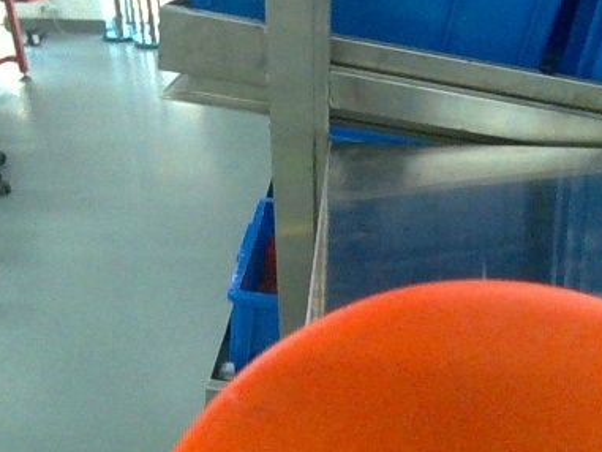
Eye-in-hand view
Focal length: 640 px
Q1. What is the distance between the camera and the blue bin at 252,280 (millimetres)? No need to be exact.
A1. 1050

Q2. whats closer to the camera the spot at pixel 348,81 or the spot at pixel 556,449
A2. spot at pixel 556,449

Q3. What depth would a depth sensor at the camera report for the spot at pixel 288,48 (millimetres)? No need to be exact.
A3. 684

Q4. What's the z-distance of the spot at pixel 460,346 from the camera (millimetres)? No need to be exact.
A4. 67

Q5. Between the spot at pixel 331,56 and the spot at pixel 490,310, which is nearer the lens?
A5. spot at pixel 490,310

